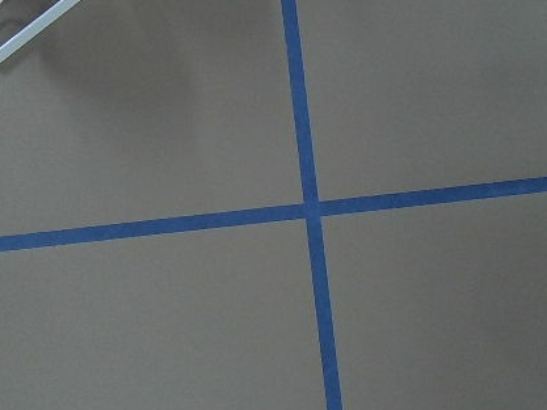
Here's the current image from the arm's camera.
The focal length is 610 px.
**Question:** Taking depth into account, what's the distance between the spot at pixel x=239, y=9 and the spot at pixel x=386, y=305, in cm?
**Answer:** Somewhere around 22.2 centimeters.

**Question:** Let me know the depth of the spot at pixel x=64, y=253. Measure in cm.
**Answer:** Approximately 41.0 centimeters.

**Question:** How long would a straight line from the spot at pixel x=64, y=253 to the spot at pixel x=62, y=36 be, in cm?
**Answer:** About 14.8 centimeters.

